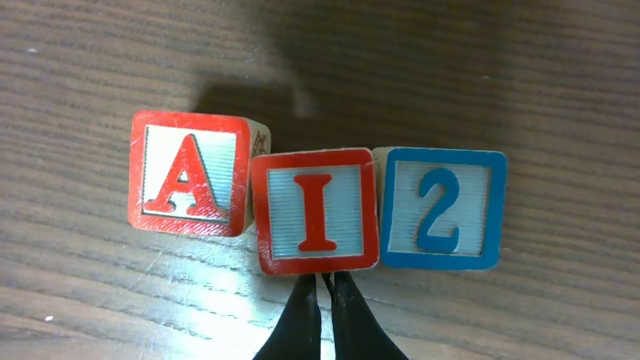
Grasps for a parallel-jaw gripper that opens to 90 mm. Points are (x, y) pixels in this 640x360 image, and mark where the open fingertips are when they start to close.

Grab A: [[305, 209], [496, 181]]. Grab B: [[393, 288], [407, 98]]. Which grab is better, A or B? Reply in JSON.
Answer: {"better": "B", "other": "finger_hits_object"}

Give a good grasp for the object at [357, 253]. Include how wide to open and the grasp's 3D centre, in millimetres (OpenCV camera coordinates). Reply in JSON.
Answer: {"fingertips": [[303, 285], [329, 106]], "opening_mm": 58, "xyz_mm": [0, 6, 102]}

